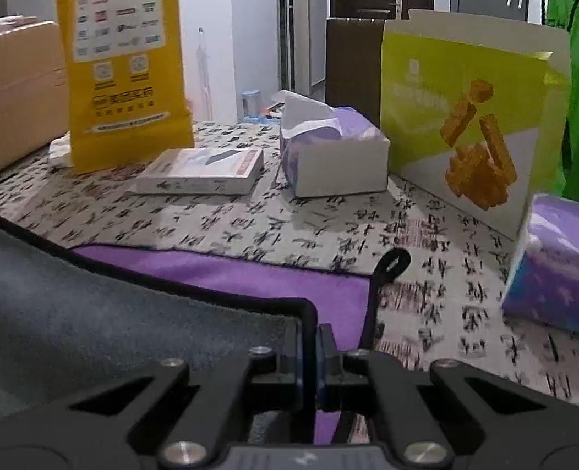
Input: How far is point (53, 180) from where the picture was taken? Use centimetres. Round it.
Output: 51 centimetres
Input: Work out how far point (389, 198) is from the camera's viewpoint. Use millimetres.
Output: 416 millimetres
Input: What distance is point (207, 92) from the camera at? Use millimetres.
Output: 2848 millimetres
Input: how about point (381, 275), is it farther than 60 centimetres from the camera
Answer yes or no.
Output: no
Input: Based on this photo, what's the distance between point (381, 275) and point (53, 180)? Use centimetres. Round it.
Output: 47 centimetres
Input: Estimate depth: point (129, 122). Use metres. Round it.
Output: 0.50 metres
